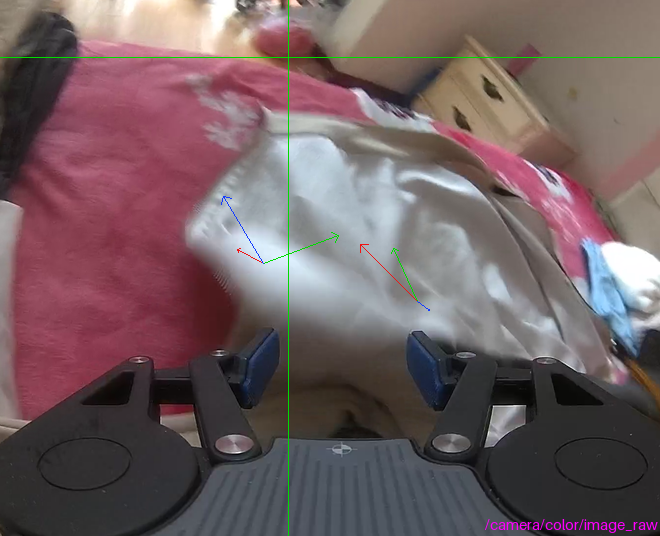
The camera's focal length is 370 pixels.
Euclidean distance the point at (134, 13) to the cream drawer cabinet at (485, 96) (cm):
154.6
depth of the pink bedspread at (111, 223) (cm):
25.4
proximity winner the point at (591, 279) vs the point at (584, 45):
point at (591, 279)
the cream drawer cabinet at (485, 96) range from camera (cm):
123.7
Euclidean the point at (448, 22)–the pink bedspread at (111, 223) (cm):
163.3
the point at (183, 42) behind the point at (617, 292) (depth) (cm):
48.4
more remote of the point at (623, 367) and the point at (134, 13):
point at (134, 13)
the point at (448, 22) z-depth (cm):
129.6
